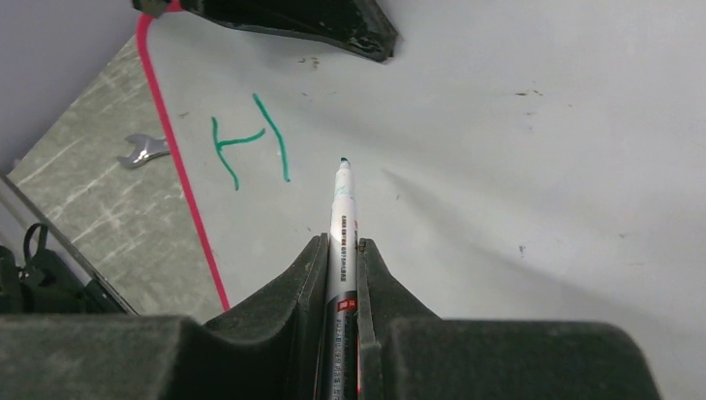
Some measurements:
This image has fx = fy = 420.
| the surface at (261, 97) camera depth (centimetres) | 22.4 |
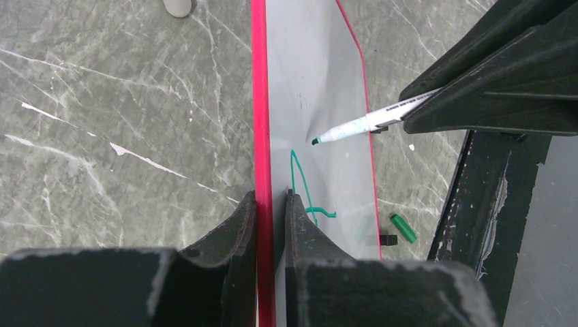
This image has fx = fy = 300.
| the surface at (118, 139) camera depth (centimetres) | 35.5 |
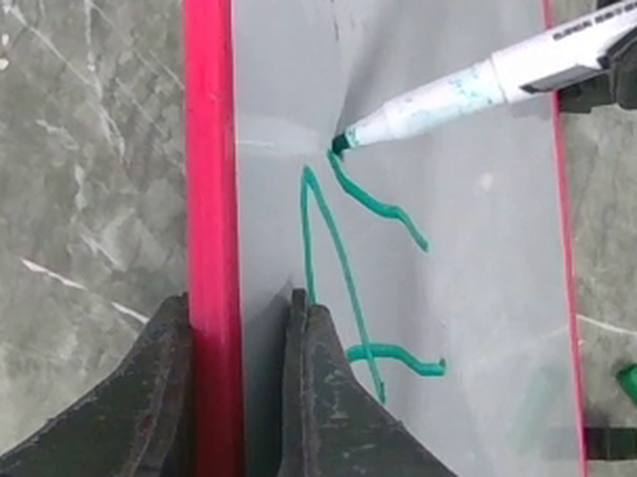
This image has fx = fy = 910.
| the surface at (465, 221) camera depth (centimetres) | 24.1 |
